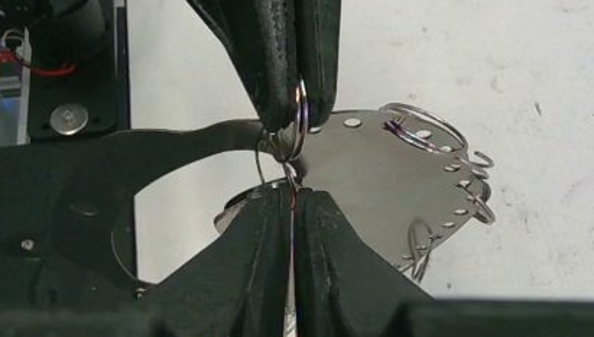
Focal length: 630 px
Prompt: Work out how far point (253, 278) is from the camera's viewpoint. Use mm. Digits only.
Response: 94

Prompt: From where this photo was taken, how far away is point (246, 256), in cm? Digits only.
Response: 10.3

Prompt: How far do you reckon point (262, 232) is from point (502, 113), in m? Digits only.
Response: 0.463

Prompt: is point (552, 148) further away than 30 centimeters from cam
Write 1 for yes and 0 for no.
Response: 1

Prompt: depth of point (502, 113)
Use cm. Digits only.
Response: 53.8

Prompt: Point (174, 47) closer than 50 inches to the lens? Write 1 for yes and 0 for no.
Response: 1

